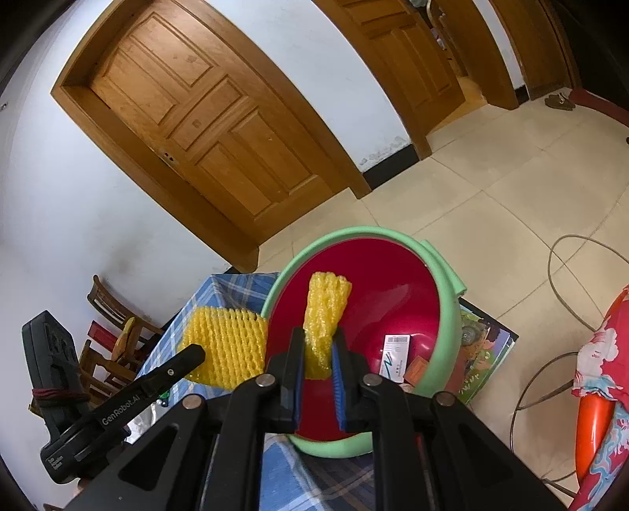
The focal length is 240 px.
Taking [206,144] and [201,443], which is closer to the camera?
[201,443]

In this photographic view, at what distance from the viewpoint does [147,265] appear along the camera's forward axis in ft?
4.630

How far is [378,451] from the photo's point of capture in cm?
5.0

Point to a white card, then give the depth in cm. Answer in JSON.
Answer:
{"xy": [394, 355], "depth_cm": 39.3}

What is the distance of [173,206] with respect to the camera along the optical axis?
3.867 ft

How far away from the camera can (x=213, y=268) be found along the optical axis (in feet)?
5.024

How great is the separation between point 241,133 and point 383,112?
2.605 ft

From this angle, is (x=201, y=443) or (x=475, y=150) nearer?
(x=201, y=443)

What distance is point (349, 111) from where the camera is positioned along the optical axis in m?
0.979

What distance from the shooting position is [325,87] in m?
0.888

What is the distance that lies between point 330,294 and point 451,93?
6.532 ft

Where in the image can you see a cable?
(550, 276)

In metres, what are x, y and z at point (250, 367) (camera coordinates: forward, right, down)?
(0.189, -0.055, 0.080)

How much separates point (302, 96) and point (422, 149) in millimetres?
710

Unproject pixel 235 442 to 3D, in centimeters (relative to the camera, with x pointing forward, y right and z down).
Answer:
(5.0, -2.1, 4.5)

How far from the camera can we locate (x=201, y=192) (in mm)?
1397

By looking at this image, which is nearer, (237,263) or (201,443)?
(201,443)

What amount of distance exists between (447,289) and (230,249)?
56.48 inches

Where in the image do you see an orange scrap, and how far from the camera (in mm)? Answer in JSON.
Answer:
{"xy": [416, 370], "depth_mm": 329}

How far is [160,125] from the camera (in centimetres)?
103.5
